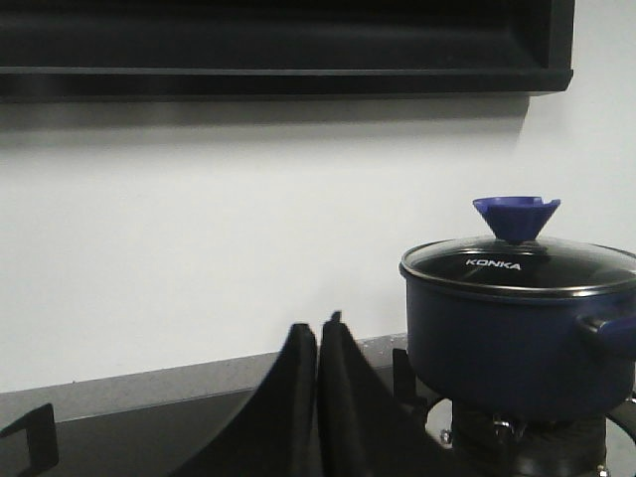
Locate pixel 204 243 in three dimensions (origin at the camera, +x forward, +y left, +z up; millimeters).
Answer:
(565, 133, -32)

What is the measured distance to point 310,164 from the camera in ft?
1.934

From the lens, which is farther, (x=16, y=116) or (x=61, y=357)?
(x=61, y=357)

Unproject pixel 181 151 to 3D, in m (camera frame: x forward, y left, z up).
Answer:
(0.548, 0.154, 0.073)

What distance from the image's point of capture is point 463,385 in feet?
1.072

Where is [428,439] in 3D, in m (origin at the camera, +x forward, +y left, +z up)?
(0.064, -0.014, -0.029)

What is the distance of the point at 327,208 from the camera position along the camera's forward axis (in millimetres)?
601

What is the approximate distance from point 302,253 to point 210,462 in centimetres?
54.3

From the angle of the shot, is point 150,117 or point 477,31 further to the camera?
point 477,31

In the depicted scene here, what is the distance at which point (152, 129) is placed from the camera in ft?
1.761

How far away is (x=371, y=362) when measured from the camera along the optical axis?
56.3 cm

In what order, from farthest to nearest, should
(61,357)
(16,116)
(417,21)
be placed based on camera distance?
(417,21) → (61,357) → (16,116)

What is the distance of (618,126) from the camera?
703 mm

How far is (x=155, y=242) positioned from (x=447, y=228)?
36.8 cm

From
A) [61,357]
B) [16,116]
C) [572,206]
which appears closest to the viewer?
[16,116]

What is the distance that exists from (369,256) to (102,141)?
33.8 cm

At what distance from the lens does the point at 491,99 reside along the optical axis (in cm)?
64.6

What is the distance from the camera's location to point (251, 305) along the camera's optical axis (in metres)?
0.589

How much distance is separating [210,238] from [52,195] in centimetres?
16.9

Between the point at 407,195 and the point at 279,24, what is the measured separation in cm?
25.8

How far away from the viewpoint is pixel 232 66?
501 mm

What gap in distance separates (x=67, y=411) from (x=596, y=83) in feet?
2.514

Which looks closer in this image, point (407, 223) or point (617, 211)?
point (407, 223)
